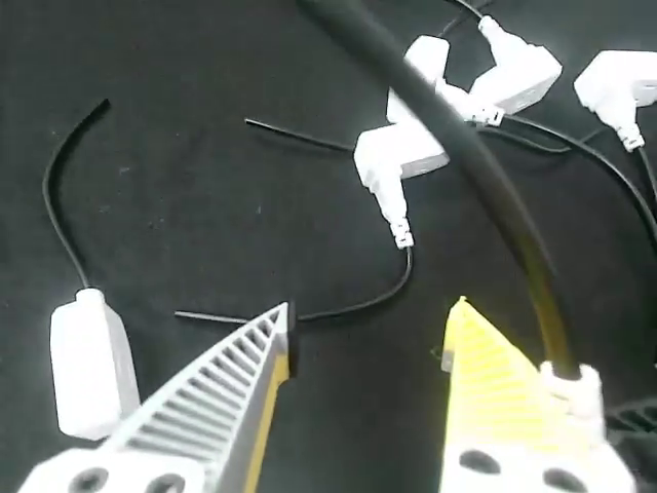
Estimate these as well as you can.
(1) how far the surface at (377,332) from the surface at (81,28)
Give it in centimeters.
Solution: 24.6 cm
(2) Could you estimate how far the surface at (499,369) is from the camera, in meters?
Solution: 0.090 m
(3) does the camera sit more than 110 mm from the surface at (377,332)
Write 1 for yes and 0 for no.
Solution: 1
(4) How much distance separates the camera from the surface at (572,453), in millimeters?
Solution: 70 mm
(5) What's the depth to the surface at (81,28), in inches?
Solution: 10.9 in
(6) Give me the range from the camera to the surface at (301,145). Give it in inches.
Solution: 10.1 in
